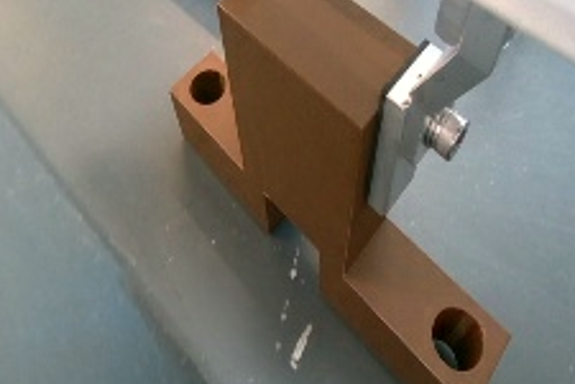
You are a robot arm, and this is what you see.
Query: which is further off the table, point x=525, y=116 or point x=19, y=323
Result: Point x=19, y=323
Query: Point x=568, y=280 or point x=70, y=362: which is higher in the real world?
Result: Point x=70, y=362
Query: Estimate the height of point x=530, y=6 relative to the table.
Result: 14.3 cm
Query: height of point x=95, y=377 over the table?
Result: 3.6 cm
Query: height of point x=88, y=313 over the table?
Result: 2.8 cm
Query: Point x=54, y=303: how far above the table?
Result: 3.4 cm
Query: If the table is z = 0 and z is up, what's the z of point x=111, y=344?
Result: 2.8 cm
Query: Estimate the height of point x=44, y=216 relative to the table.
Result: 2.1 cm
